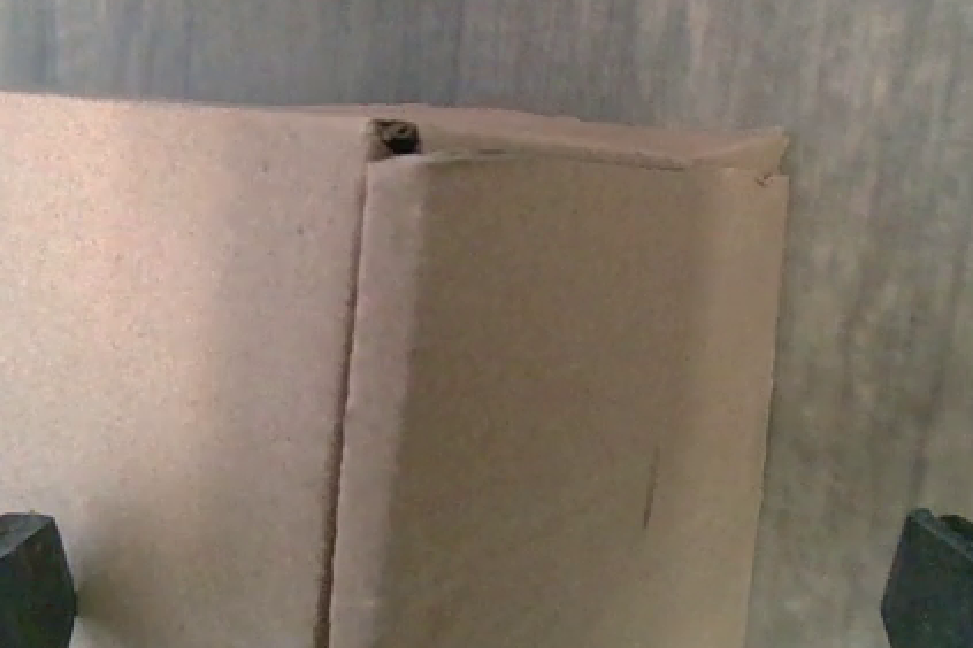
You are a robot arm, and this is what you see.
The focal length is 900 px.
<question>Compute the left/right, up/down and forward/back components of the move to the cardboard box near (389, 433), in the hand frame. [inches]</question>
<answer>Head 0 inches to the left, 1 inch up and 1 inch back.</answer>
